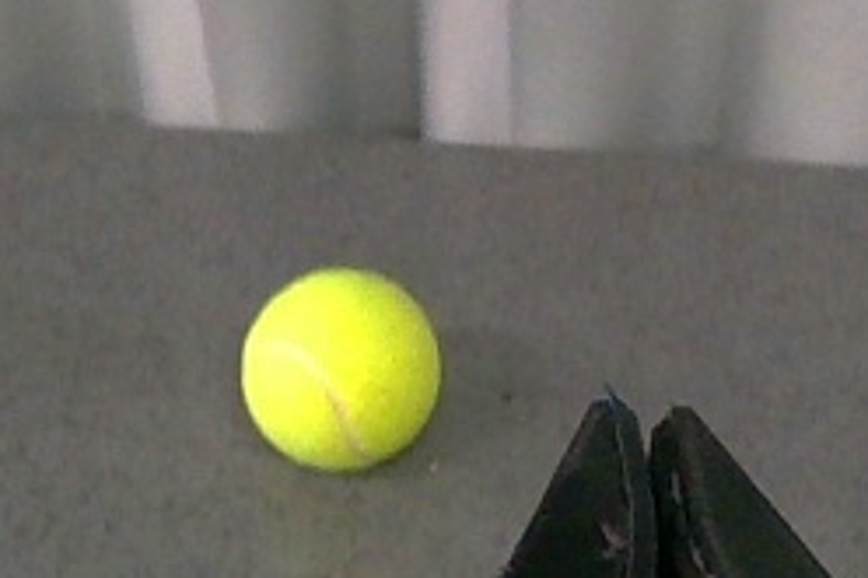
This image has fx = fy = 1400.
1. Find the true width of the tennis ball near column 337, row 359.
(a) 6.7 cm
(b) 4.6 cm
(a)
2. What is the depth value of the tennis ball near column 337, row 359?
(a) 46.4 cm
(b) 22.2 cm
(a)
